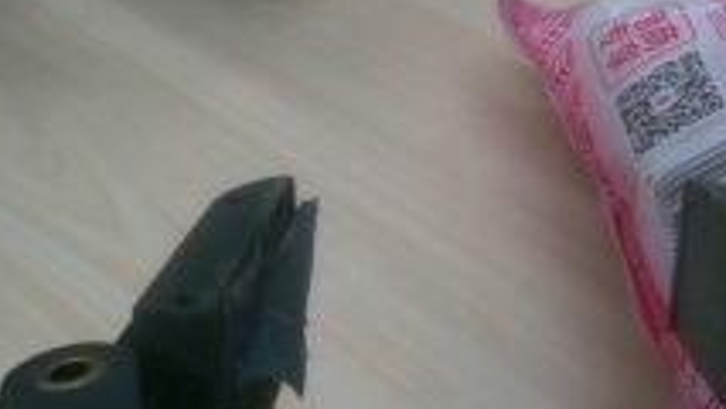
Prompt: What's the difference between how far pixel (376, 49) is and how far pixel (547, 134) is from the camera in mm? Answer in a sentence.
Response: The difference in camera distance, pixel (376, 49) minus pixel (547, 134), is 35 mm.

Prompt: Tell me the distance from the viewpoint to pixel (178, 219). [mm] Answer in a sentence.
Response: From where the picture was taken, pixel (178, 219) is about 212 mm away.

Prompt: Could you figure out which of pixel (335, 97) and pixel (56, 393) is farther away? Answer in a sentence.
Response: Of pixel (335, 97) and pixel (56, 393), the one farther from the camera is pixel (335, 97).

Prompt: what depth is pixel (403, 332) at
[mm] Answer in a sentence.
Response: The camera sees pixel (403, 332) at a depth of 179 mm.

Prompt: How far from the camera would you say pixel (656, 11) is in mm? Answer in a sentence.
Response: In this image, the depth of pixel (656, 11) is roughly 175 mm.

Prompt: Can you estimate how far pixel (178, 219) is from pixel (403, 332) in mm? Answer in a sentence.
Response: The segment joining pixel (403, 332) and pixel (178, 219) has a length of 75 mm.

